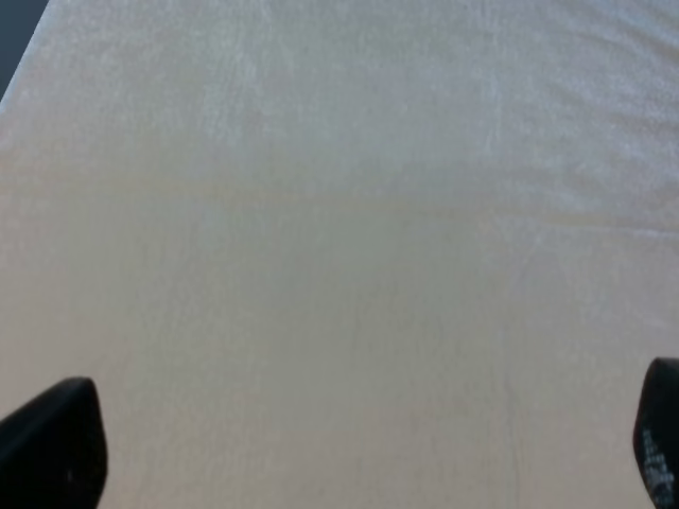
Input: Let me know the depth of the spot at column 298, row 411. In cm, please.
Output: 35.4 centimeters
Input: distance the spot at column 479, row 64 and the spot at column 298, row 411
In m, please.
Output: 0.324 meters
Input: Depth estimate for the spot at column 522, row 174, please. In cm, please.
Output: 46.3 centimeters
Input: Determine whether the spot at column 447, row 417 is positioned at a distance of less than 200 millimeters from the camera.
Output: nope
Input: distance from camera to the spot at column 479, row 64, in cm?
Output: 52.6 centimeters
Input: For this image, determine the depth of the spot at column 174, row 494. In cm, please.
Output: 32.5 centimeters
